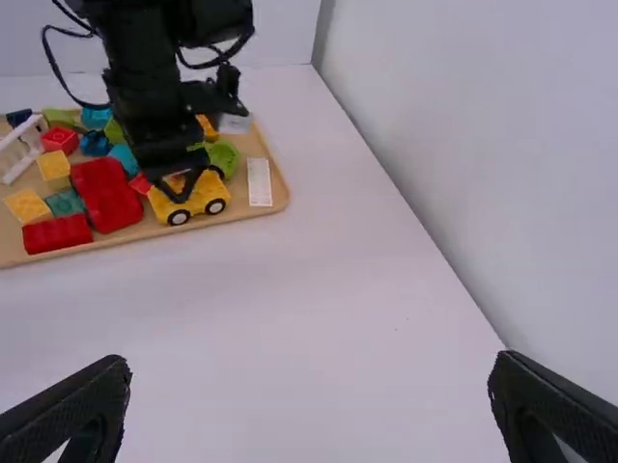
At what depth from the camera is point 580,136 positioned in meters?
0.361

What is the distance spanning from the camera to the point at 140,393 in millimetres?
354

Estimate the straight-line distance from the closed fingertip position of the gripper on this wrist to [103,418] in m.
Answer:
0.049

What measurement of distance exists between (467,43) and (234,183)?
13.78 inches

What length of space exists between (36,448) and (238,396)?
1.072 feet

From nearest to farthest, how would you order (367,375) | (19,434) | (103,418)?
(19,434) → (103,418) → (367,375)

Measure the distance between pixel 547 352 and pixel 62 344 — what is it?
52.3 centimetres

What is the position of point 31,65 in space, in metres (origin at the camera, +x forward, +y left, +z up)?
(0.607, 0.451, 0.277)

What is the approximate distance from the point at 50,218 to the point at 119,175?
91 mm

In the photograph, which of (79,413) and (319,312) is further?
(319,312)

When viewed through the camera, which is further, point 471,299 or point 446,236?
point 446,236

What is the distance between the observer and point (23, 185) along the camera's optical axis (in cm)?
47.4

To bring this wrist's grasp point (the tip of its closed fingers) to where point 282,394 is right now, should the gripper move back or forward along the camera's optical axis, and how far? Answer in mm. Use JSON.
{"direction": "forward", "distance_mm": 281}

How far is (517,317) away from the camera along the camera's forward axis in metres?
0.464

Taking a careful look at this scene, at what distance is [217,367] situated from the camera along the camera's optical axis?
38.0 centimetres

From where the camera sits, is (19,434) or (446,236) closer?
(19,434)

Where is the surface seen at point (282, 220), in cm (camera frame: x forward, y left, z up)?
(51.7, 3.8, 2.1)

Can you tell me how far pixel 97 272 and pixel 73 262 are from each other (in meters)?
0.029

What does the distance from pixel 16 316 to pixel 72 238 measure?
94mm

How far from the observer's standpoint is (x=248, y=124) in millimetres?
432

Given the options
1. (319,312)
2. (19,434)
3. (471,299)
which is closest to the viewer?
(19,434)

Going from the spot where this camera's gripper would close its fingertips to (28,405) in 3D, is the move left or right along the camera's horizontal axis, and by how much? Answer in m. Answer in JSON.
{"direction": "left", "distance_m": 0.051}

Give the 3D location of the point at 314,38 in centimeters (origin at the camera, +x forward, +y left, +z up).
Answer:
(75.8, -0.8, 39.9)

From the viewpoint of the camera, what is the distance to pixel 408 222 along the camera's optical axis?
1.832ft

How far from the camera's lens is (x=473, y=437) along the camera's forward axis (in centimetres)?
38.2

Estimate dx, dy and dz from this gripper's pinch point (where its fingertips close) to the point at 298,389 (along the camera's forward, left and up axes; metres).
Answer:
(0.286, 0.012, -0.120)

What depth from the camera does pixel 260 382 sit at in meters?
0.379
